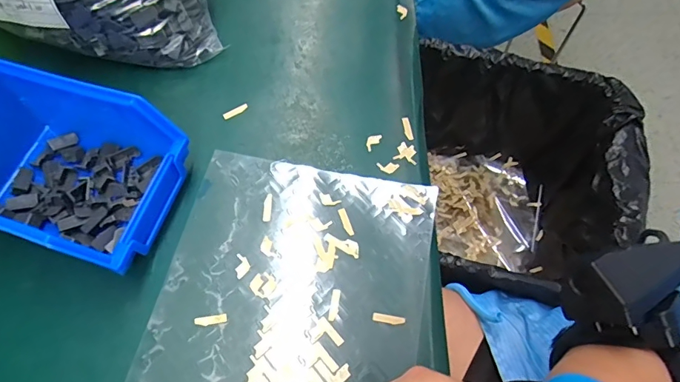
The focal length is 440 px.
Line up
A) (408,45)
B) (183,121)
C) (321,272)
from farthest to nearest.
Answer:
(408,45) > (183,121) > (321,272)

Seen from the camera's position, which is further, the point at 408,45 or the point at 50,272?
the point at 408,45

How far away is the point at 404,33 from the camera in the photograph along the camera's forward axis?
1.351 ft

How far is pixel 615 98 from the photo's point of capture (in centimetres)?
56.3

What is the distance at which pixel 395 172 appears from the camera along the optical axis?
34.8 centimetres

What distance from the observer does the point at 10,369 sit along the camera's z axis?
0.283 m

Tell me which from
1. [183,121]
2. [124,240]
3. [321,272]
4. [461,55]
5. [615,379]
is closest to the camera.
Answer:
[615,379]

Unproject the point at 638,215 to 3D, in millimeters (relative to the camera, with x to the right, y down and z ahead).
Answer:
(329, 27, 482)

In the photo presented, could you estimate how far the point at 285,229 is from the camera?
1.071 ft

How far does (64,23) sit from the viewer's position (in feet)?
1.100

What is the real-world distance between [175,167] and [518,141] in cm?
56.8

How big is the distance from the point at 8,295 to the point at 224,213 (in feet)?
0.498

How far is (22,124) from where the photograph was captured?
1.104 ft

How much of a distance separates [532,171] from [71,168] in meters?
0.647

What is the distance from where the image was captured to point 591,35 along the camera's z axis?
141.8 centimetres

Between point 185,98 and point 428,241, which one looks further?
point 185,98

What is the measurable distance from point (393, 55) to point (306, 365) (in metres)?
0.276

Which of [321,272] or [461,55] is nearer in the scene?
[321,272]

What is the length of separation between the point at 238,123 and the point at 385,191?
5.39 inches

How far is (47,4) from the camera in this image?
0.322 m

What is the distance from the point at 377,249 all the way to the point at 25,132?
288 mm

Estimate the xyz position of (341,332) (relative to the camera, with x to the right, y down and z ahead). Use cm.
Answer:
(0.1, 9.7, 29.8)

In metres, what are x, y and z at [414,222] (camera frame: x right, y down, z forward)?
(0.055, 0.023, 0.324)
